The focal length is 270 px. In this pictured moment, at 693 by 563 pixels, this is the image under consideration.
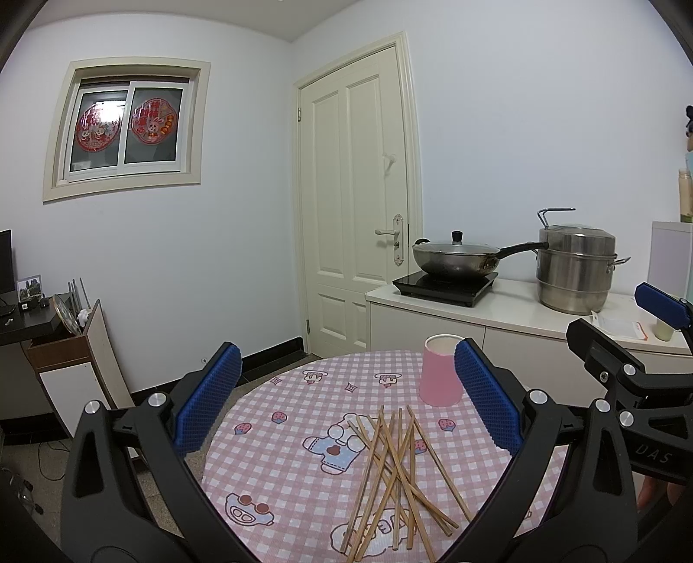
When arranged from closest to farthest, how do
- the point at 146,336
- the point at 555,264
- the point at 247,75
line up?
the point at 555,264
the point at 146,336
the point at 247,75

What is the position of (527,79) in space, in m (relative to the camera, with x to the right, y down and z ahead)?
(0.736, -0.769, 0.706)

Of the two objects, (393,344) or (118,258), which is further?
(118,258)

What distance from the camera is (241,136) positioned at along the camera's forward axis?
1.48 m

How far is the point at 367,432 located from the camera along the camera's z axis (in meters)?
0.35

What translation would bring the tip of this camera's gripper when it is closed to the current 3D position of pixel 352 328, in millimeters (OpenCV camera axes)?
(28, 339, 1471)

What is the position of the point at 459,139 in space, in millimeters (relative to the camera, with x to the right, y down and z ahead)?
(478, -544, 989)

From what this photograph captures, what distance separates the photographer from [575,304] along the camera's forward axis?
527 millimetres

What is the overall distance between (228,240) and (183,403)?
1.61 metres

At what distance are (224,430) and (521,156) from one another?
121.9 centimetres

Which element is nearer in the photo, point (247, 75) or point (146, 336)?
point (146, 336)

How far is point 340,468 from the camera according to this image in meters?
0.28

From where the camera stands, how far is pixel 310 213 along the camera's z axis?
1.71 m

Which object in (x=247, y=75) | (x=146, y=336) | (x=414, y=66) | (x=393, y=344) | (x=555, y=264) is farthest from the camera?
(x=247, y=75)

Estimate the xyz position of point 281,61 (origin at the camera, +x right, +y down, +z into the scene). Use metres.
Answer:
(-0.509, -1.564, 1.559)

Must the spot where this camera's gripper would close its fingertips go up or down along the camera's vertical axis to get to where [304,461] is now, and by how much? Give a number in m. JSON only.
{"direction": "down", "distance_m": 0.230}

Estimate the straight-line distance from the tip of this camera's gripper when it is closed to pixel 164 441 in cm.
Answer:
9.7

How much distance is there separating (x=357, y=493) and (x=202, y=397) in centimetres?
28.7

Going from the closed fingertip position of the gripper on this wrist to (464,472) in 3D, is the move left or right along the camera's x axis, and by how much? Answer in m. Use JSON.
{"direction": "right", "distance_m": 0.151}

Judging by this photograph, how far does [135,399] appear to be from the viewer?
1070 millimetres

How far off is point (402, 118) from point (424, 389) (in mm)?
1198

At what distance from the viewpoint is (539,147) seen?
767 millimetres

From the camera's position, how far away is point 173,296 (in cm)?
129.2

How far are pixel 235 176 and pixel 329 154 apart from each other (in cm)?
59.9

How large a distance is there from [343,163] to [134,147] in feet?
4.17

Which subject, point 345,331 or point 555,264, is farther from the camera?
point 345,331

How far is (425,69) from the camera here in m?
1.00
